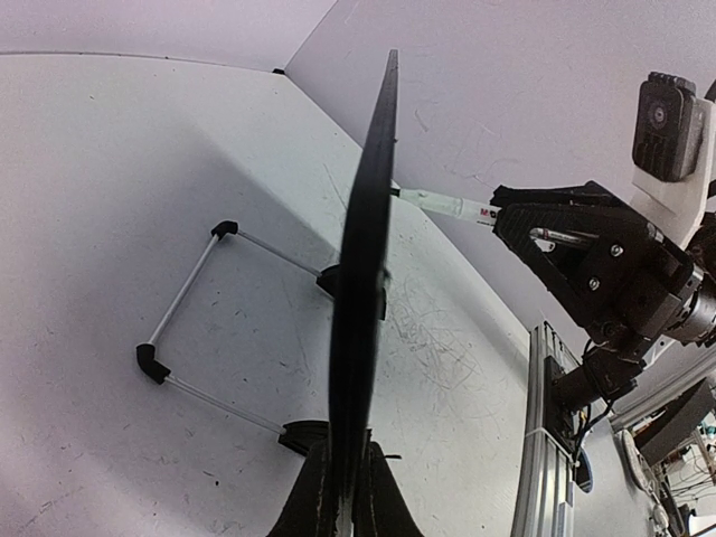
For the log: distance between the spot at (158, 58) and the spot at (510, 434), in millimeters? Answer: It's about 681 millimeters.
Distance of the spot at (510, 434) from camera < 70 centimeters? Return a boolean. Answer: True
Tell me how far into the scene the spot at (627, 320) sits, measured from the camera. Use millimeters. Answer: Maybe 159 millimeters.
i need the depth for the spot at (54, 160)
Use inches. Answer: 9.3 inches.
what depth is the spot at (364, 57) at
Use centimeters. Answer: Somewhere near 69.4 centimeters.
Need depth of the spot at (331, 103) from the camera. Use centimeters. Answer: I'd estimate 75.1 centimeters.
